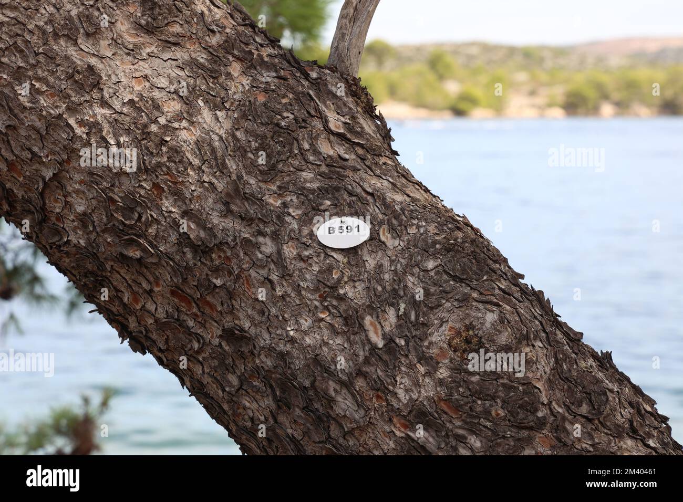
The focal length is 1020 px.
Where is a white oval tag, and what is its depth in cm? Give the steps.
Position in the image: (343, 232)
Edges: (318, 234), (369, 230)
Span in the image = √((369 - 318)² + (234 - 230)²) = 51 px
True span ≈ 5.4 cm
Distance from the camera = focal length · true span / span in the image = 1020 · 5.4 / 51 = 108.0 cm
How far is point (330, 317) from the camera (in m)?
1.061
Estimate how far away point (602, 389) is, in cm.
106.7
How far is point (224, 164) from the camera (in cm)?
106.3
